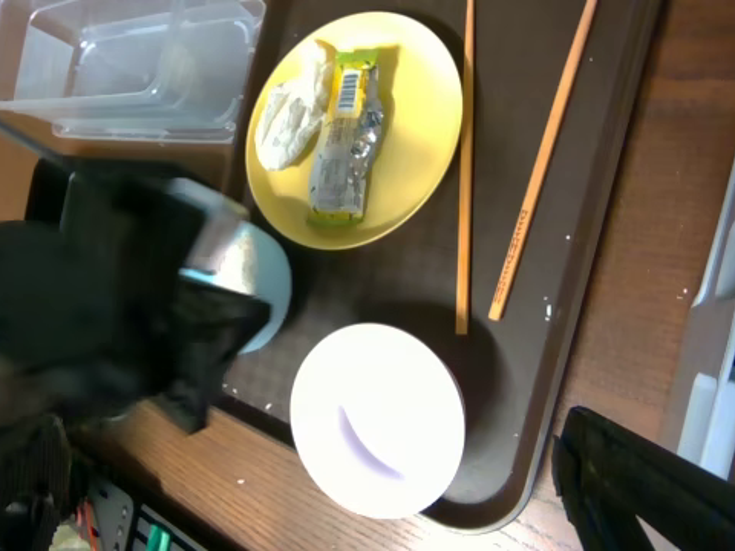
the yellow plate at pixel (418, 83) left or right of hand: right
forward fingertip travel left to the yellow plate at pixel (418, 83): 12.3 in
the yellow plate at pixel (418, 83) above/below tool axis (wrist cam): up: 1.9 in
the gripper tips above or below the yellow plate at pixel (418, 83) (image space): below
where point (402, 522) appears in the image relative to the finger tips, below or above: below
